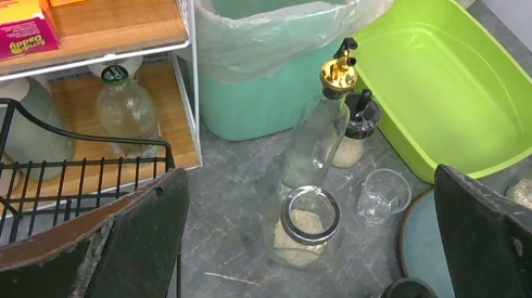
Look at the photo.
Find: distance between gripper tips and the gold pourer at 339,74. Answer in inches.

9.9 in.

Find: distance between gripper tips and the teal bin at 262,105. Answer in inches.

16.5 in.

